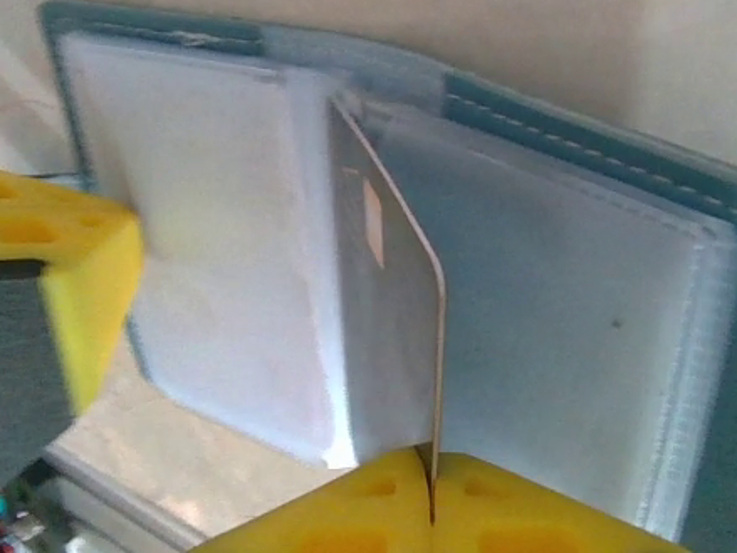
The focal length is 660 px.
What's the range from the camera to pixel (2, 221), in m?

0.123 m from the camera.

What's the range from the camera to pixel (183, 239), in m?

0.147 m from the camera.

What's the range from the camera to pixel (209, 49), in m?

0.122 m from the camera.

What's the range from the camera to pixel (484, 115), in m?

0.099 m from the camera.

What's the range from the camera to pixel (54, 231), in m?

0.127 m from the camera.

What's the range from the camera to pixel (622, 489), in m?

0.115 m from the camera.

